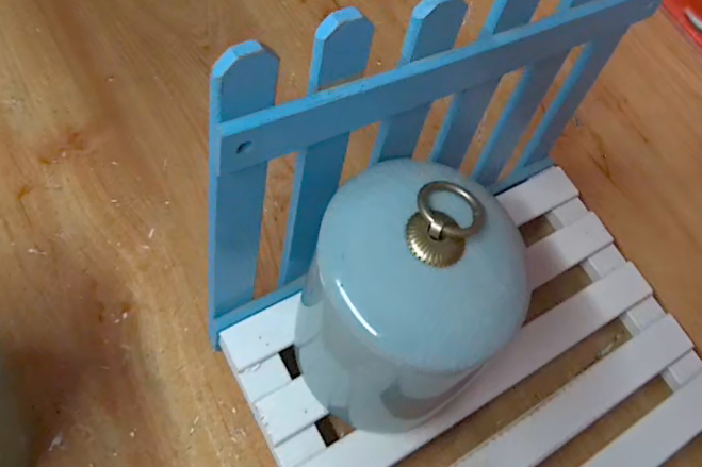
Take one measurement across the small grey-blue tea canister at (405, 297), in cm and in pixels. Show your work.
True span ≈ 7.4 cm
Edges: (325, 210), (474, 371)
Span in the image = sqrt((474 - 325)^2 + (371 - 210)^2) = 219 px
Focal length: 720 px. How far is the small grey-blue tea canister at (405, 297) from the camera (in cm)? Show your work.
Distance = focal length * true span / span in the image = 720 * 7.4 / 219 = 24.3 cm
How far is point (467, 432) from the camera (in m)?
0.33
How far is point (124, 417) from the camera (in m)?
0.31
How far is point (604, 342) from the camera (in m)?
0.37
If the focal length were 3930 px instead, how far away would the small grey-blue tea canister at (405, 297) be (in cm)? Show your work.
Distance = focal length * true span / span in the image = 3930 * 7.4 / 219 = 132.8 cm
